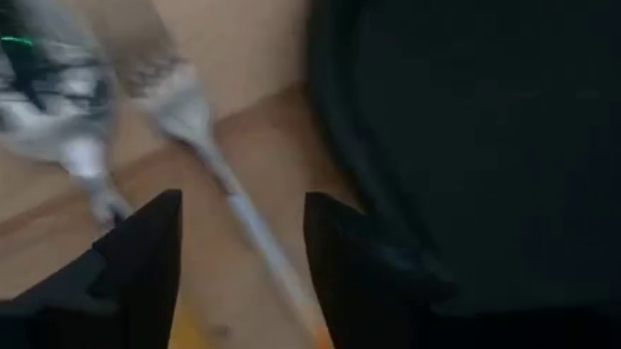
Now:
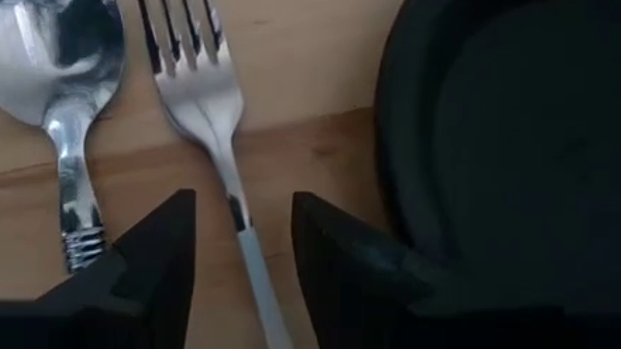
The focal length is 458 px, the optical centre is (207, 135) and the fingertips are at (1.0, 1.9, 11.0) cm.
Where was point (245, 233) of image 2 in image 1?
[238, 197]
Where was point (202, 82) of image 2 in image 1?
[172, 98]
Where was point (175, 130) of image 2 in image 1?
[164, 135]
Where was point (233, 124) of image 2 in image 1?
[205, 122]
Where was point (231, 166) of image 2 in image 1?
[213, 152]
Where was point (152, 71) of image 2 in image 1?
[135, 94]
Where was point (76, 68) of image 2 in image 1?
[80, 110]
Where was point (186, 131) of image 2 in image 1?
[173, 135]
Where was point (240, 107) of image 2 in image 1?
[207, 109]
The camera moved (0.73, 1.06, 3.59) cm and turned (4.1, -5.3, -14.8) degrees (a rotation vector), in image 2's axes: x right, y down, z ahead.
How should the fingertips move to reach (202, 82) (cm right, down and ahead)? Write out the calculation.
In image 1: (172, 98)
Lens distortion: small
Corrected for the turn = (172, 98) rotated by (-4.1, 5.3, 14.8) degrees = (220, 128)
Shift in y = 128 - 82 = 46 px
Pixels from centre = 128 - 135 = -7 px
Depth = (focal length * move down - pixels from centre * move ahead) / shift = (458 * 1.06 - (-7) * 3.59) / 46 = (485.48 - (-25.13)) / 46 = 510.61 / 46 = 11.1 cm
Right of the camera = (x - centre x) * depth / focal length = (202 - 207) * 11.1 / 458 = -0.1 cm
Down from the camera = (y - centre y) * depth / focal length = (82 - 135) * 11.1 / 458 = -1.3 cm
Offset = (right, down, depth) - fingertips = (-0.1, -1.3, 11.1) - (1.0, 1.9, 11.0) = (-1.1, -3.2, 0.1) cm
If I closed now, would that point be between the fingertips? no
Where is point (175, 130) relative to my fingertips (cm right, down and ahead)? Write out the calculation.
In image 1: (164, 135)
Lens distortion: small
Corrected for the turn = (164, 135) rotated by (-4.1, 5.3, 14.8) degrees = (203, 162)
Shift in y = 162 - 130 = 32 px
Pixels from centre = 162 - 135 = 27 px
Depth = (focal length * move down - pixels from centre * move ahead) / shift = (458 * 1.06 - 27 * 3.59) / 32 = (485.48 - 96.93) / 32 = 388.55 / 32 = 12.1 cm
Right of the camera = (x - centre x) * depth / focal length = (175 - 207) * 12.1 / 458 = -0.8 cm
Down from the camera = (y - centre y) * depth / focal length = (130 - 135) * 12.1 / 458 = -0.1 cm
Offset = (right, down, depth) - fingertips = (-0.8, -0.1, 12.1) - (1.0, 1.9, 11.0) = (-1.8, -2.0, 1.1) cm
If I closed now, would that point be between the fingertips? no
